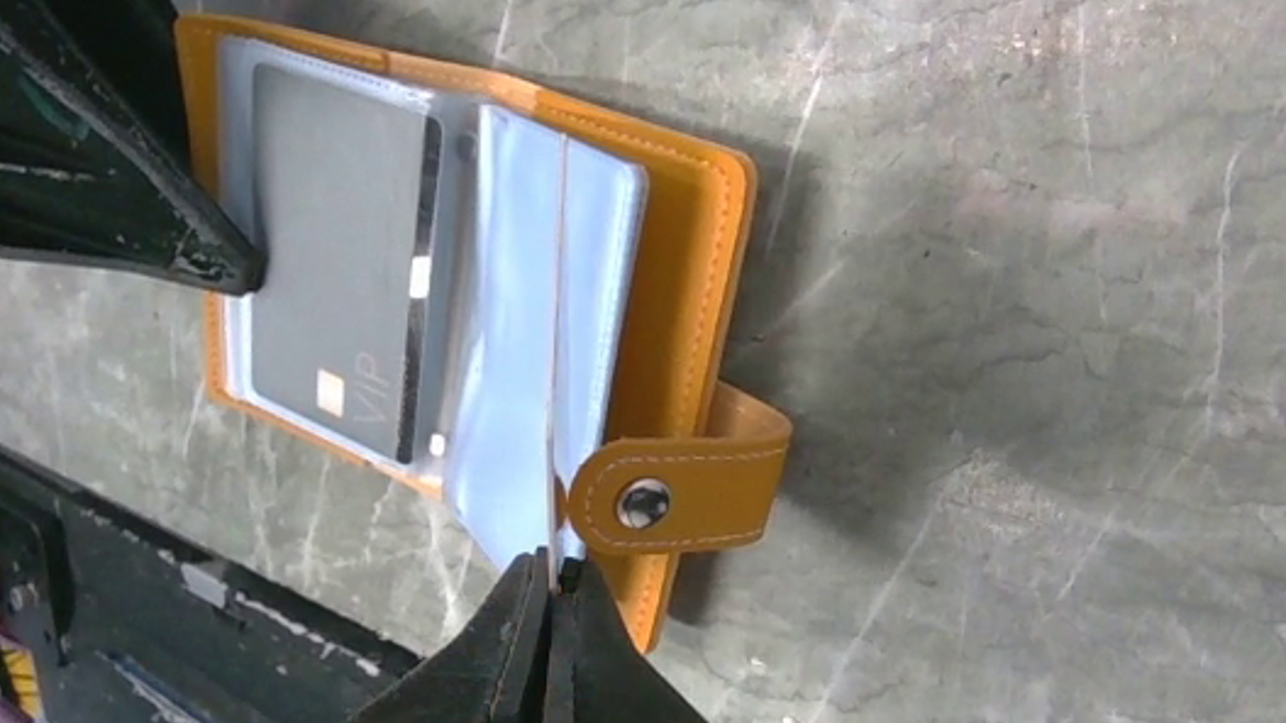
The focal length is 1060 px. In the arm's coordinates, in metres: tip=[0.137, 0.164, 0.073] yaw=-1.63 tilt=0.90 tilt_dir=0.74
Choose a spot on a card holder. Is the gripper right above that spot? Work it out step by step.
Card holder: pixel (689, 457)
Where the gripper would land: (686, 516)
Gap right in the image ≈ -0.002 m
Gap up in the image ≈ 0.009 m
Image right, in the arm's axes = (cos(yaw), sin(yaw)) = (cos(-1.63), sin(-1.63)) = (-0.059, -0.998)
Image up, in the arm's axes = (-sin(yaw), cos(yaw)) = (0.998, -0.059)
Move = gap right · image right + gap up · image up = -0.002 · (-0.059, -0.998) + 0.009 · (0.998, -0.059) = (0.009, 0.001) m
Goal = tip + move = (0.137, 0.164) + (0.009, 0.001) = (0.146, 0.165) m
Length of the move = √(0.009² + 0.001²) = 0.009 m
Lined up (within 0.02 m)? 0.009 < 0.02, so yes
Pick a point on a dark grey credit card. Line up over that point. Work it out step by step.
Dark grey credit card: pixel (345, 150)
Where the gripper would land: (686, 516)
Gap right in the image ≈ -0.107 m
Gap up in the image ≈ 0.055 m
Image right, in the arm's axes = (cos(yaw), sin(yaw)) = (cos(-1.63), sin(-1.63)) = (-0.059, -0.998)
Image up, in the arm's axes = (-sin(yaw), cos(yaw)) = (0.998, -0.059)
Move = gap right · image right + gap up · image up = -0.107 · (-0.059, -0.998) + 0.055 · (0.998, -0.059) = (0.061, 0.104) m
Goal = tip + move = (0.137, 0.164) + (0.061, 0.104) = (0.198, 0.268) m
Length of the move = √(0.061² + 0.104²) = 0.121 m
Lined up before moving (within 0.02 m)? 0.121 ≥ 0.02, so no
